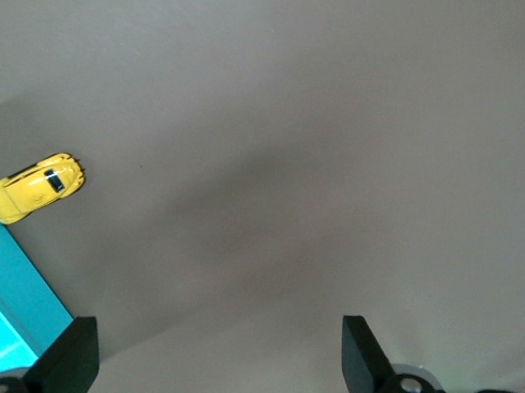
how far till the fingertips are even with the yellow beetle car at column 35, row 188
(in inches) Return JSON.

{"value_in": 11.0}

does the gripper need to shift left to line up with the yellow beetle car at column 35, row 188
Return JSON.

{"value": true}

